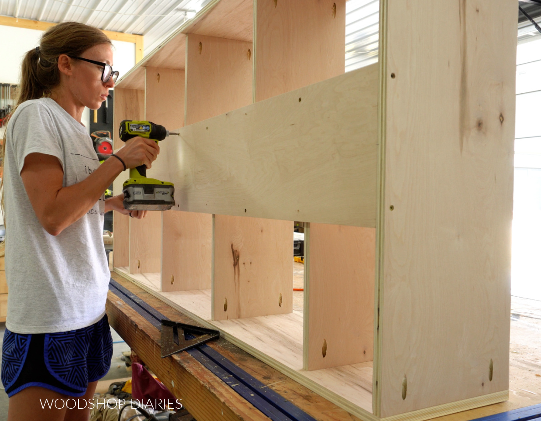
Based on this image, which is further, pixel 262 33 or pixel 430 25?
pixel 262 33

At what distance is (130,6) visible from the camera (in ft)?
16.0

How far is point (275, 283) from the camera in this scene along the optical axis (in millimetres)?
1701

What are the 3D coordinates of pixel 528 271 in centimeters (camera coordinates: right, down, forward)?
(185, 44, 322)

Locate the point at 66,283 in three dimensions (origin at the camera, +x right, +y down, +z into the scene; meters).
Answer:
(-0.51, 0.18, 1.14)

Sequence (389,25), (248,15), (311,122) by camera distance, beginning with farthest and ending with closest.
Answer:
(248,15) > (311,122) > (389,25)

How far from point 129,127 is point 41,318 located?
666 mm

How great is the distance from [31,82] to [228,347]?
960 mm

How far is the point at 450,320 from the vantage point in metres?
0.93

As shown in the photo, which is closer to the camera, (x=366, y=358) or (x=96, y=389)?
(x=366, y=358)

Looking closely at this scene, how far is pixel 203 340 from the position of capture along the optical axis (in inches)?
55.3

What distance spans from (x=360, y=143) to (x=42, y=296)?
0.84 m

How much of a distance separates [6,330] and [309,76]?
111cm

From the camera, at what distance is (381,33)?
85cm

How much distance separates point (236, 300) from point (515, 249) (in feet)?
18.8

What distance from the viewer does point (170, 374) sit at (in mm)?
1280

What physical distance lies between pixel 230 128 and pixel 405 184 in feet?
2.37

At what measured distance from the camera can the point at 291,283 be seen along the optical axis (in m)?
1.74

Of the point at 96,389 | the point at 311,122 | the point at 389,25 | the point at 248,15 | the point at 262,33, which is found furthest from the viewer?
the point at 96,389

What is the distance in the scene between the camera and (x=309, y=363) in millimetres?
1127

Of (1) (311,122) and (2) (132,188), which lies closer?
(1) (311,122)

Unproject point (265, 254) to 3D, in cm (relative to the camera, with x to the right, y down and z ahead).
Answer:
(-2, 16, 167)

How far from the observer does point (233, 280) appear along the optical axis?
1.62 metres
